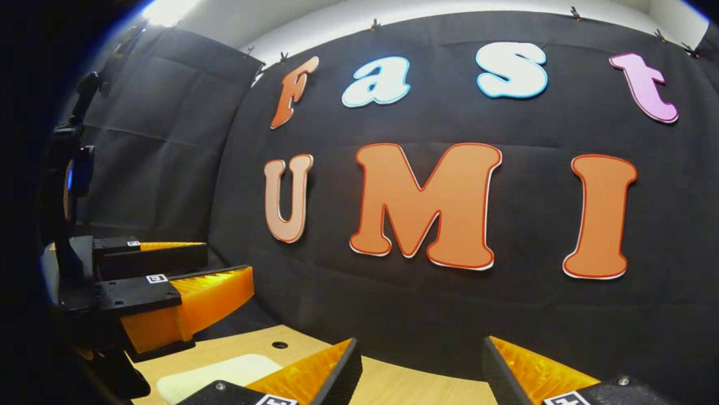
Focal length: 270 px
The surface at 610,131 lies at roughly 346 mm from the camera.
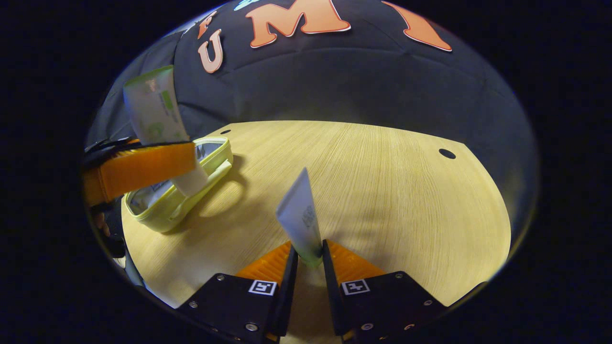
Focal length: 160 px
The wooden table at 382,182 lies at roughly 241 mm from the camera.
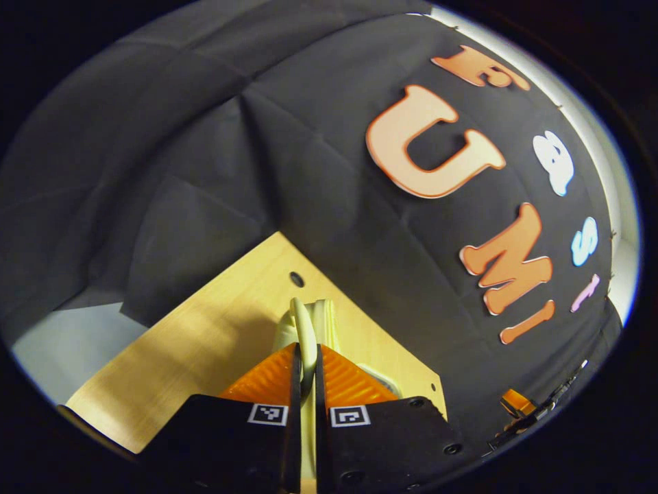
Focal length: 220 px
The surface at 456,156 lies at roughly 447 mm from the camera.
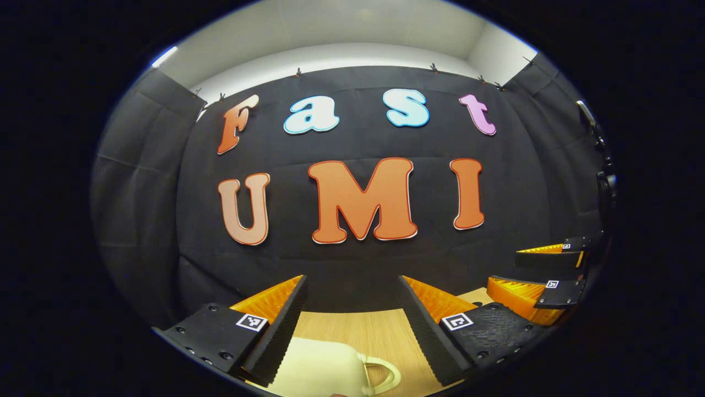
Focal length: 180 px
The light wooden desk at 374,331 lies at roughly 533 mm from the camera.
